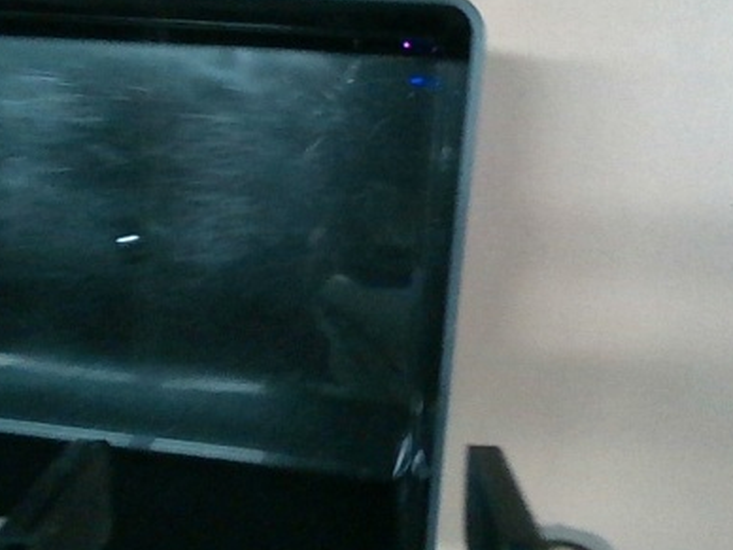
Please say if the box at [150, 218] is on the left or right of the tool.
The answer is left.
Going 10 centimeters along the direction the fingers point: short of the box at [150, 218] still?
yes
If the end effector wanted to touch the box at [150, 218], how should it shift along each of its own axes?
It's 7.5 centimeters to the left, 3.4 centimeters up and 17.9 centimeters forward.
